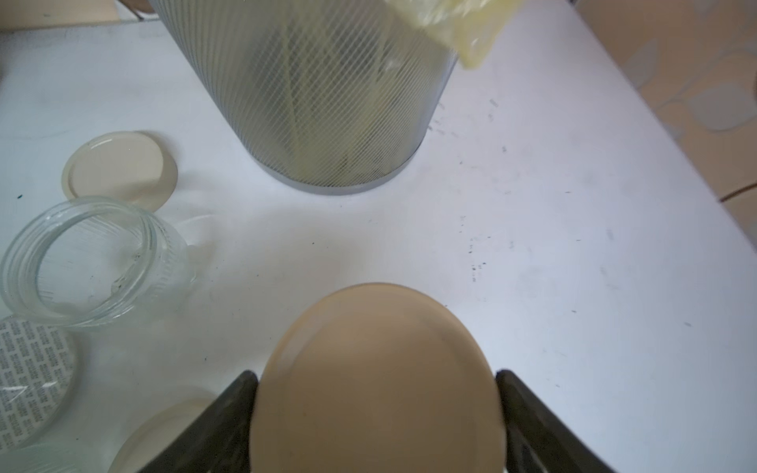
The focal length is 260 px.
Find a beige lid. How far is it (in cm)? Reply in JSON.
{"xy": [377, 390], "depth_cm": 8.0}
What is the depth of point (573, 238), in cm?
28.1
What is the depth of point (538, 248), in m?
0.27
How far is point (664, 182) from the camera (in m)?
0.32
